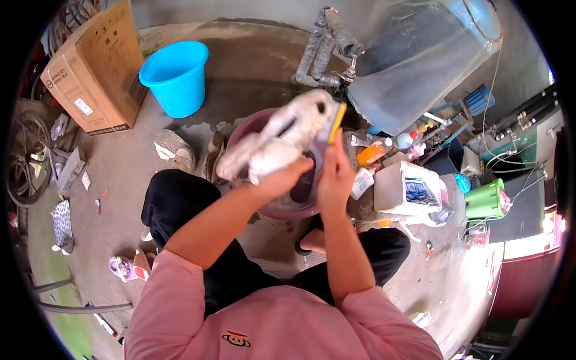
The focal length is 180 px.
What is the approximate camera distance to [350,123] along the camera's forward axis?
3.533ft

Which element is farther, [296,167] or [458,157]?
[458,157]

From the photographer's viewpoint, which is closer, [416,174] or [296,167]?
[296,167]

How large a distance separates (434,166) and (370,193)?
0.700 meters

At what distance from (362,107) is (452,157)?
2.577 feet

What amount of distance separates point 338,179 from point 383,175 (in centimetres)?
49.5

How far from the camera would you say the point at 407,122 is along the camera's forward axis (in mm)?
585

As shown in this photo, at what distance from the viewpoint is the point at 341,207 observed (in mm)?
270

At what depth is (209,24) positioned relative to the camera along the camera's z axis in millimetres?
1040

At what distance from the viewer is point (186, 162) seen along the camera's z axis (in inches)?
26.50

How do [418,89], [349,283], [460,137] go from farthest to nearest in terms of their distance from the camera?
[460,137] → [418,89] → [349,283]

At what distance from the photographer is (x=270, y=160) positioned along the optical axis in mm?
232

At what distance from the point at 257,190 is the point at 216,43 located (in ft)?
4.606

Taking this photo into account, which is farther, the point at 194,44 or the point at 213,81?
the point at 213,81

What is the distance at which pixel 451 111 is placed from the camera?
1.642 metres

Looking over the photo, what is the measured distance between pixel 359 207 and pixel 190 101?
86.6cm

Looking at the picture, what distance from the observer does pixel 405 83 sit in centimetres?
45.7

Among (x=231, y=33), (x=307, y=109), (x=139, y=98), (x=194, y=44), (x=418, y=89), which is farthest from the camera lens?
(x=231, y=33)

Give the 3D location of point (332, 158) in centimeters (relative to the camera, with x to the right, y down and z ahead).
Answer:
(6.8, -2.4, 27.6)

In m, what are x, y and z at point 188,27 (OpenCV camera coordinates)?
(-0.842, -1.237, 1.001)

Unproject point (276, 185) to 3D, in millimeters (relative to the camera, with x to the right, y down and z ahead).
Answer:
(-15, 15, 246)

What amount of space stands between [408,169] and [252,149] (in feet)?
1.957

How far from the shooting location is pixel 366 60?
0.548 m
